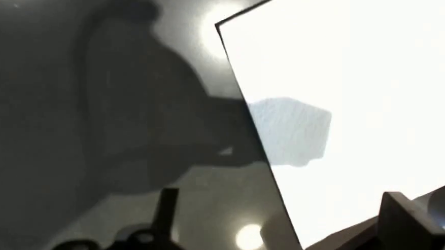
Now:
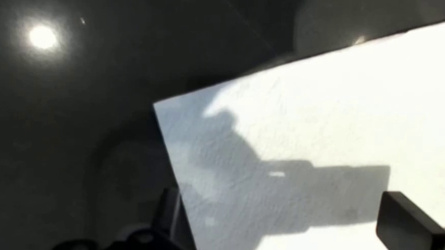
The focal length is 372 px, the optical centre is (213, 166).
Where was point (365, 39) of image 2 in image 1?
out of view
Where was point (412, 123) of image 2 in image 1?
out of view
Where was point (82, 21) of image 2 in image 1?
out of view
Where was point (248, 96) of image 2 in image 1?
[310, 6]
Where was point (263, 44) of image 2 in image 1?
out of view
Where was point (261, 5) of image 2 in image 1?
out of view
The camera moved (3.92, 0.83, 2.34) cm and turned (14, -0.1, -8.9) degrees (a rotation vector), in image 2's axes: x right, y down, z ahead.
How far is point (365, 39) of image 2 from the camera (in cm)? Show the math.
Match in image 1: out of view, so can't triangulate
Estimated depth ~ 16.9 cm
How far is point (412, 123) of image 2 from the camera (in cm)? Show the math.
Match in image 1: out of view, so can't triangulate
Estimated depth ~ 17.9 cm
